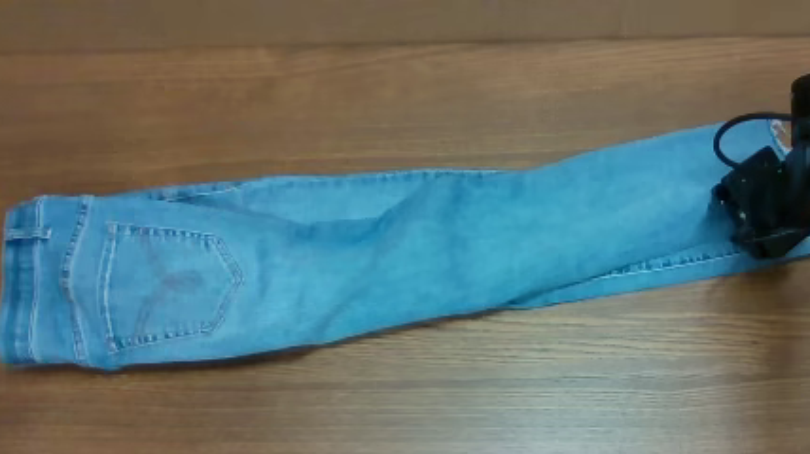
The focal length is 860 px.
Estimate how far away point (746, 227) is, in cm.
89.9
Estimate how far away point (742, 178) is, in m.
0.887
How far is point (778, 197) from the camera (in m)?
0.837
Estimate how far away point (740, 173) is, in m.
0.887
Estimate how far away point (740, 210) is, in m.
0.890
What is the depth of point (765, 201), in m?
0.858
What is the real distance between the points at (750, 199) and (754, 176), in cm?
2.6
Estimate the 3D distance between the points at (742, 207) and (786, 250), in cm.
6.5
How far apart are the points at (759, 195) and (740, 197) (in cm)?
2.3
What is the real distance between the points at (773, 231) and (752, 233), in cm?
2.1
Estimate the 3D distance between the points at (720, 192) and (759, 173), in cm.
4.4
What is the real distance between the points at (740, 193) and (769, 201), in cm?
4.0
